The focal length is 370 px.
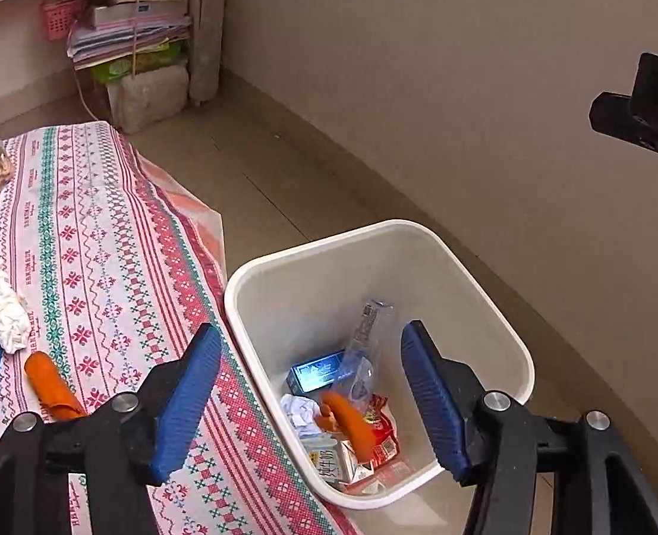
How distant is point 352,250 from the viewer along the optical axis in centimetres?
36.3

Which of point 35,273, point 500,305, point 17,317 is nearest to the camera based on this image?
point 17,317

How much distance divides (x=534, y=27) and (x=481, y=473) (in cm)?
52.8

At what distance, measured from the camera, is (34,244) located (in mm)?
271

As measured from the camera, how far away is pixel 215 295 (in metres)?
0.29

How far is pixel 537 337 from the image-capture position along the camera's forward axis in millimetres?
572

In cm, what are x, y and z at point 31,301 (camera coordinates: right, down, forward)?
(-25.9, 3.6, 24.1)

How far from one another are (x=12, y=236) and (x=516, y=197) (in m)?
0.66

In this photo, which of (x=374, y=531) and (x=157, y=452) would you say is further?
(x=374, y=531)

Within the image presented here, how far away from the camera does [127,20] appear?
2.053 ft

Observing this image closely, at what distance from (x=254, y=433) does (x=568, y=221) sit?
495 mm

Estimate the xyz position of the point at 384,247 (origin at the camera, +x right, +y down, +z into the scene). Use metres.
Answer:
(0.059, -0.021, 0.384)

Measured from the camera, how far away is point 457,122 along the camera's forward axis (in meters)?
0.53

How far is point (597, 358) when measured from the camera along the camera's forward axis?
484 millimetres

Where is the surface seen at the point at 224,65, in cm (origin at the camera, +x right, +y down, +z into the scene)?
(-30.4, -59.4, 92.8)

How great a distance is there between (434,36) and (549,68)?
0.20 meters

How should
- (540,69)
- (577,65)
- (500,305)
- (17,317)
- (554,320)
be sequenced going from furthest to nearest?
(500,305) > (554,320) > (540,69) > (577,65) > (17,317)

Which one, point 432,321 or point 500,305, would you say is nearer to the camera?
point 432,321

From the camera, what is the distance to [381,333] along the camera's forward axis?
0.44 meters

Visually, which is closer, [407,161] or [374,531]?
[374,531]

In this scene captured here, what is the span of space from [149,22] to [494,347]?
0.96m

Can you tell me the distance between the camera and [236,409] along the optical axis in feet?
0.76

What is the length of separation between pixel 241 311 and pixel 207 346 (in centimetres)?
22.2
